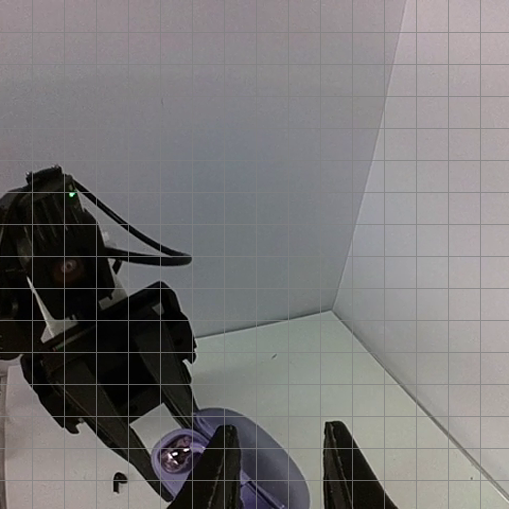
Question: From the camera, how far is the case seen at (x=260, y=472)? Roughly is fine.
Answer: 12 centimeters

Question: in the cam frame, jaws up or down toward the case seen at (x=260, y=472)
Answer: down

